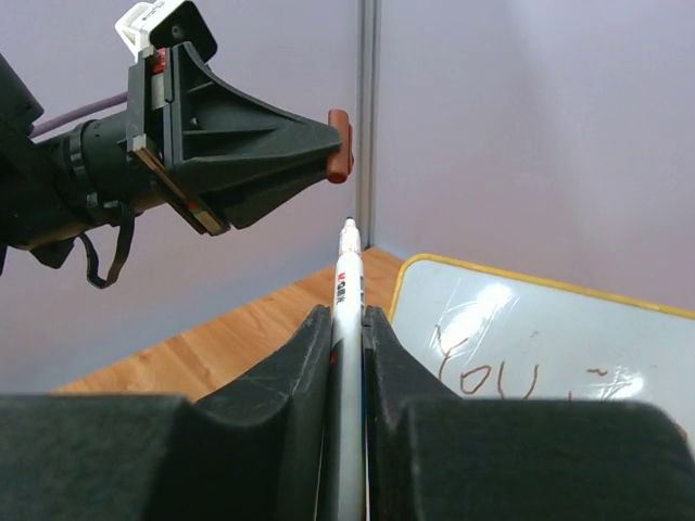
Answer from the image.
Which is at a greater distance from the camera, pixel (456, 180) or pixel (247, 41)? Reply in plain English. -> That's pixel (456, 180).
Estimate the distance between the camera and pixel (198, 448). I need it in inches. Reply in plain English. -> That's 1.6 in.
Can you tell how far pixel (34, 56) is from the camera in inches? Reply in plain English. -> It's roughly 21.1 in from the lens.
From the camera, how far is pixel (507, 194) in inches? Reply in plain English. -> Maybe 29.5 in.
Estimate the distance between the camera and pixel (268, 27). I need it in inches. Reply in plain English. -> It's roughly 28.0 in from the lens.
How far away from the viewer does pixel (518, 103) sit in inches? Reply in plain English. -> About 27.1 in from the camera.
